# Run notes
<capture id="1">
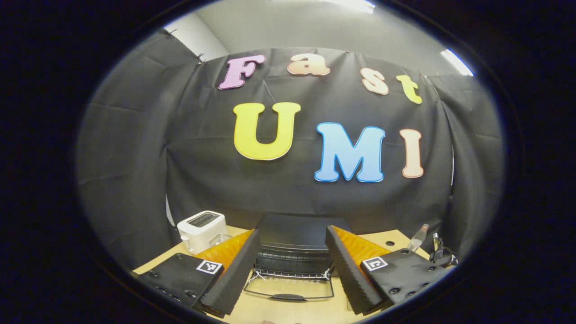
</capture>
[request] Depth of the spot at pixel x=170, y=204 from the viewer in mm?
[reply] 815mm.
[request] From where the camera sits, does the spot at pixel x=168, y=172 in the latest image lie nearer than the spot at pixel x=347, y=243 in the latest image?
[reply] No.
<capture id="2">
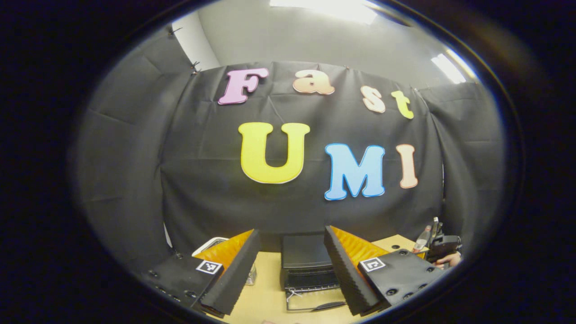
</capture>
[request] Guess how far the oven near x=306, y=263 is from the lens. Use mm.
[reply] 338mm.
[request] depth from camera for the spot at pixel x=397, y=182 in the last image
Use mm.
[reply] 688mm.
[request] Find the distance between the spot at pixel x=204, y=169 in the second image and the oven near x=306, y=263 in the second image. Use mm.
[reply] 676mm.
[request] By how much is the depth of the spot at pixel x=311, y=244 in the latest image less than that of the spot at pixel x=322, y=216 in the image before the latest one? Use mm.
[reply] 219mm.
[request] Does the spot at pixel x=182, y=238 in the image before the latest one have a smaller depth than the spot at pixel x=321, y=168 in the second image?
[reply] Yes.
